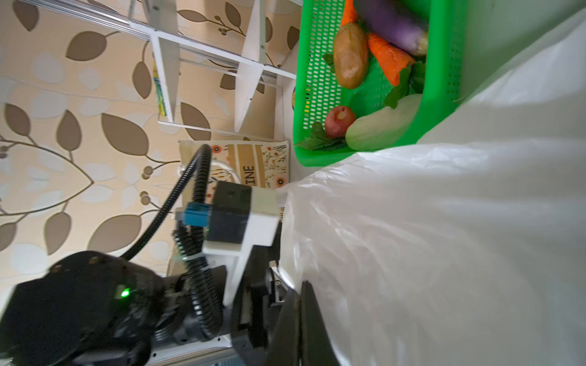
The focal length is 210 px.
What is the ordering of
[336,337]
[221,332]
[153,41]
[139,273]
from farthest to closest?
1. [153,41]
2. [221,332]
3. [139,273]
4. [336,337]

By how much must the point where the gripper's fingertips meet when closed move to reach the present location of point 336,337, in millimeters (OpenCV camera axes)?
(17, 18, -1)

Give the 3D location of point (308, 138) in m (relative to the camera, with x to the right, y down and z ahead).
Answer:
(0.014, -0.062, 0.344)

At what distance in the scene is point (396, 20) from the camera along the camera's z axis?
252mm

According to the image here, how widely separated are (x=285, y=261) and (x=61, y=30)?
957mm

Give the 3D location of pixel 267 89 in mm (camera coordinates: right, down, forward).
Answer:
(-141, -352, 873)

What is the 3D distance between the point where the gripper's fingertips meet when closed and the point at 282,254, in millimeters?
24

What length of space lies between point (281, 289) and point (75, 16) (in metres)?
0.953

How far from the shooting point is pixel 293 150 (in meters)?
0.623

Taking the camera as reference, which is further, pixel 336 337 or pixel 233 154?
pixel 233 154

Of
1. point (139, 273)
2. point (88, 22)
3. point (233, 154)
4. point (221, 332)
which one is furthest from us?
point (88, 22)

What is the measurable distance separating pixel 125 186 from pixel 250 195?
2.386ft

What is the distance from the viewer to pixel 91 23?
0.629 metres

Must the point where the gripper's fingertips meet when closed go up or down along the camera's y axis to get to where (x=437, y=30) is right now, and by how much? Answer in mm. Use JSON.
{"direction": "up", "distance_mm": 153}

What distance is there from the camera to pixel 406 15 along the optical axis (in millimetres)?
243

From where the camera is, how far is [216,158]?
0.564 metres

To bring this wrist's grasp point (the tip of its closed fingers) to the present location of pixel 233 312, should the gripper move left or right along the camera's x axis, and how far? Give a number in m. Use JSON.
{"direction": "left", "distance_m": 0.050}

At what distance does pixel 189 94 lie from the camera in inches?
29.10

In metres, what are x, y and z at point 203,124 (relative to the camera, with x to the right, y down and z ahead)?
(-0.357, -0.185, 0.754)

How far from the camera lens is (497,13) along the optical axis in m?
0.196

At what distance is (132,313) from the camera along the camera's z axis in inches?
5.44

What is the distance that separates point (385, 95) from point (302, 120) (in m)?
0.143

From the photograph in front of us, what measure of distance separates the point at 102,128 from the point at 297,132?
0.659m

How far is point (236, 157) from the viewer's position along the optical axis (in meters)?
0.584

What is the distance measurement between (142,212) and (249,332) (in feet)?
2.282

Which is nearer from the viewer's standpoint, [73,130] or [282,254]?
[282,254]
